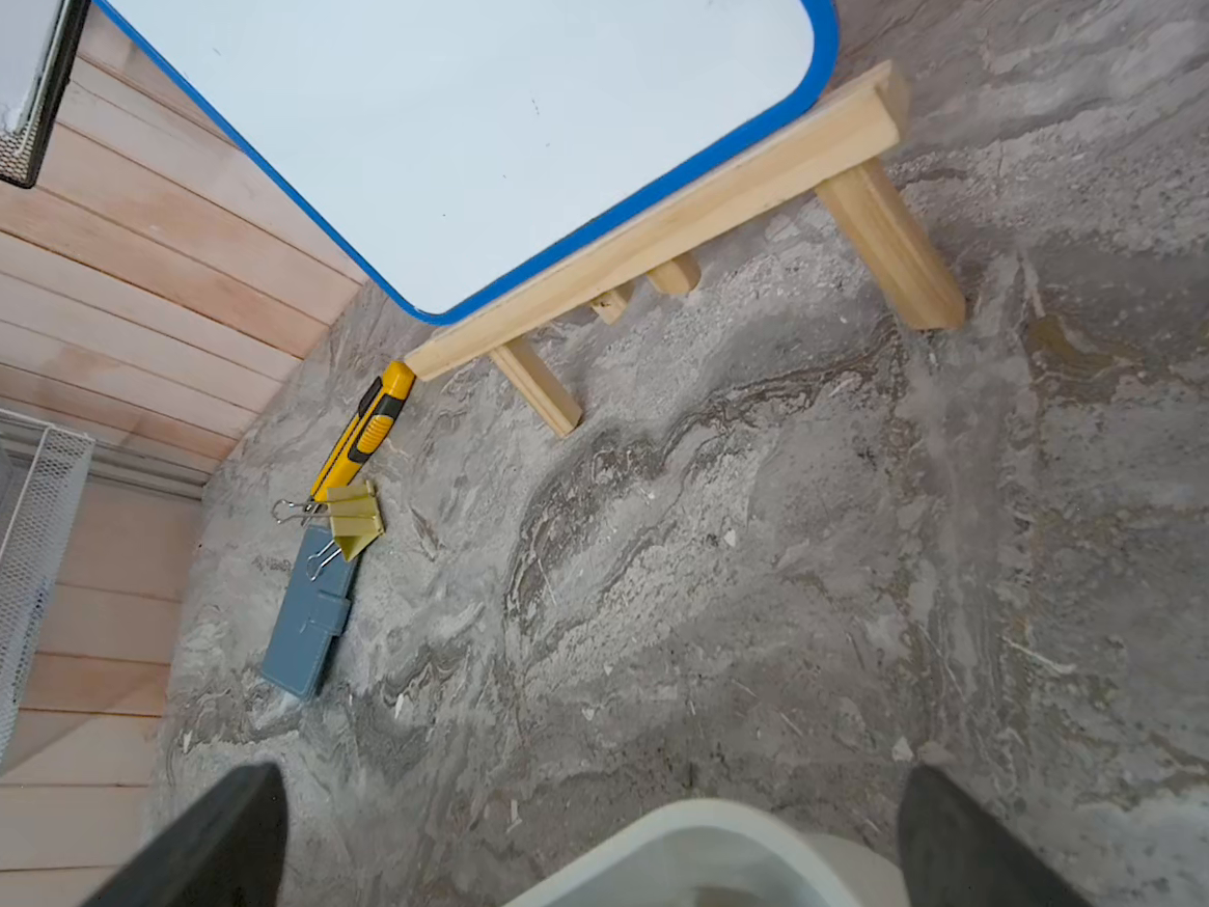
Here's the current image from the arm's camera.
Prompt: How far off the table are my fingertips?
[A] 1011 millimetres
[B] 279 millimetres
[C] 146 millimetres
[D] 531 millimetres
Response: [C]

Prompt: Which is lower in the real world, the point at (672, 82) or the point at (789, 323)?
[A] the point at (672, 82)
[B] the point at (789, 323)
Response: [B]

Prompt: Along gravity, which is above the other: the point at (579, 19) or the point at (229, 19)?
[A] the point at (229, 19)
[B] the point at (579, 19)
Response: [A]

